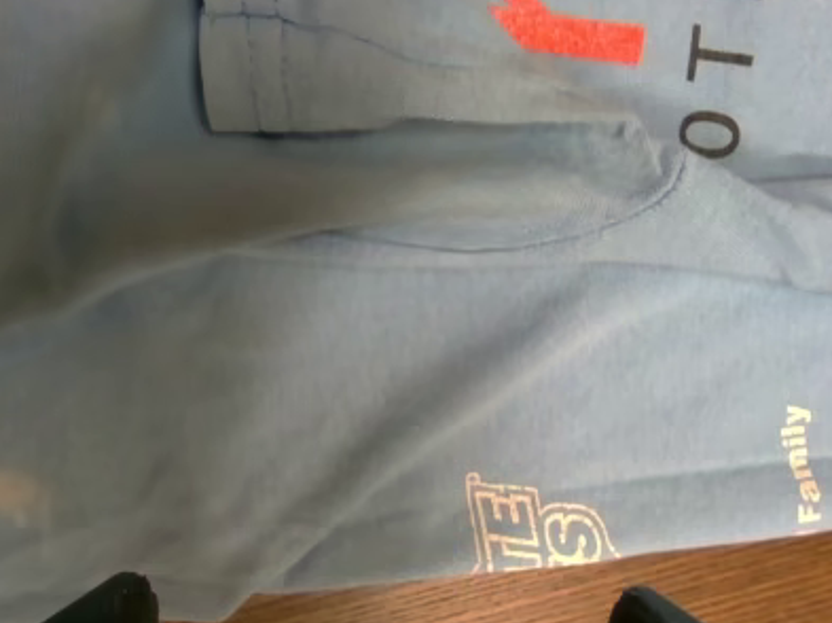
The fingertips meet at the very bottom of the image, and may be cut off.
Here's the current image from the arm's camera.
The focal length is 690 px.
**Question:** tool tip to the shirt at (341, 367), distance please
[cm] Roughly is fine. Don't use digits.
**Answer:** eight centimetres

